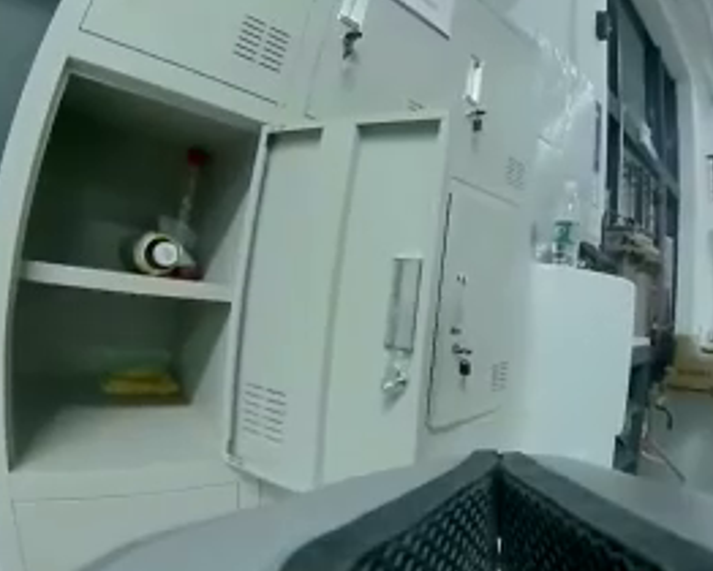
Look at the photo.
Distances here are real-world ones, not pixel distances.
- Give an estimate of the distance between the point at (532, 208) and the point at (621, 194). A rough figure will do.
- 2864 millimeters
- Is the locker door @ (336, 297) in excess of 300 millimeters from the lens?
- yes
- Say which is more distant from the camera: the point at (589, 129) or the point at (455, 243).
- The more distant is the point at (589, 129).
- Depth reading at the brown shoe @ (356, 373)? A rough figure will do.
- I can't answer that: there isn't a brown shoe in the photo.
